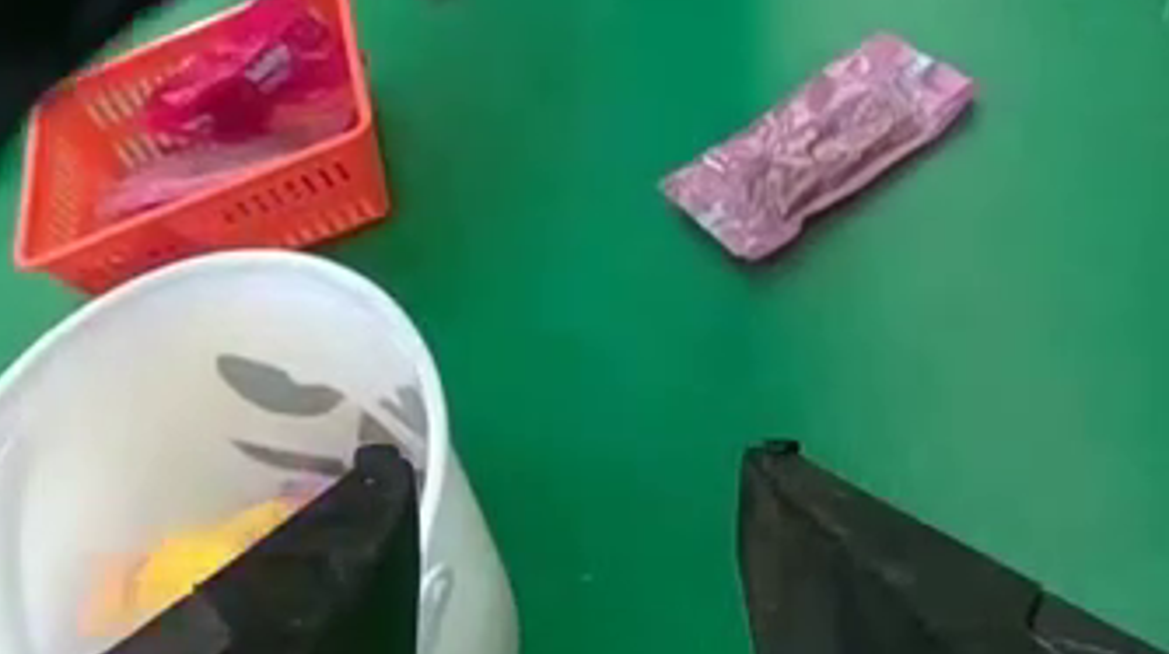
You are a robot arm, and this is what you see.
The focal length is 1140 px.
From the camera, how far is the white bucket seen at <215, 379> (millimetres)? 342
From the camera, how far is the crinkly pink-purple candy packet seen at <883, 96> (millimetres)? 417
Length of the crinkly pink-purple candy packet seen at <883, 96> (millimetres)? 110
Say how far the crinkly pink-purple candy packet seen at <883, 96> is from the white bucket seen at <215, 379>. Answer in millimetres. 260
